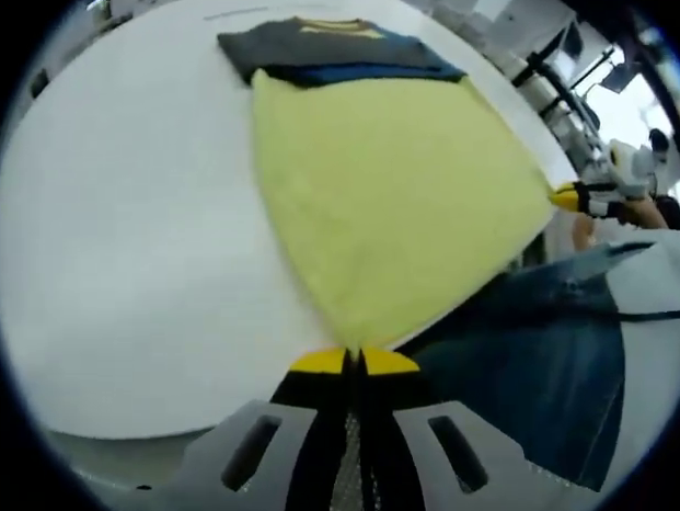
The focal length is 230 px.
Q1. is pixel (332,270) nearer to camera compared to the yellow garment located at (392,195)
True or false?
A1. True.

Q2. is pixel (428,64) nearer to camera compared to pixel (376,317)
True or false?
A2. False.

Q3. is pixel (415,77) nearer to camera compared to pixel (395,217)
True or false?
A3. False.

Q4. is pixel (456,251) nearer to camera compared to pixel (334,355)
True or false?
A4. False.

Q5. How far are pixel (456,251) and pixel (376,317) from each other? Use centimetres. Digits only.
A5. 7.9

